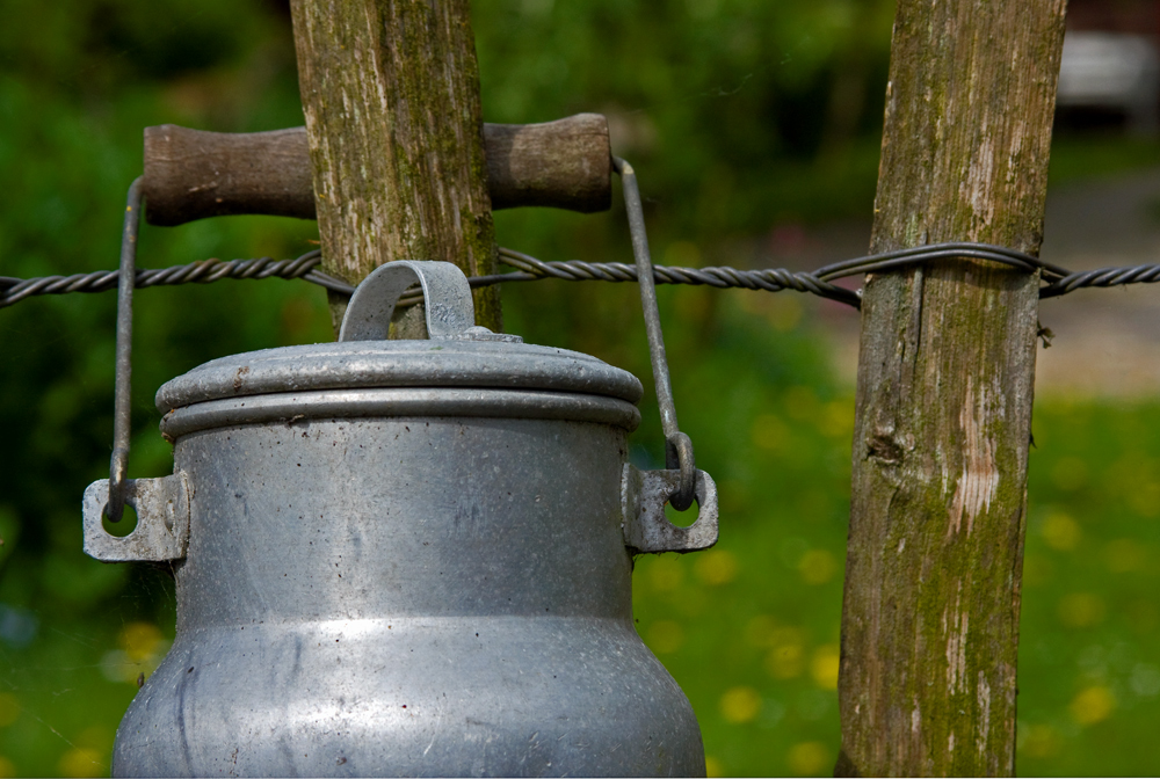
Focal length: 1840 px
Estimate the distance that separates the metal bracket on can at pixel (151, 521) and the lid handle loop at pixel (392, 288). Use meters. Tell me briefly.
Straight line: 0.09 m.

Actual length of the milk can lid at pixel (403, 369), please. Use meters. Answer in a sentence.
It measures roughly 0.11 m.

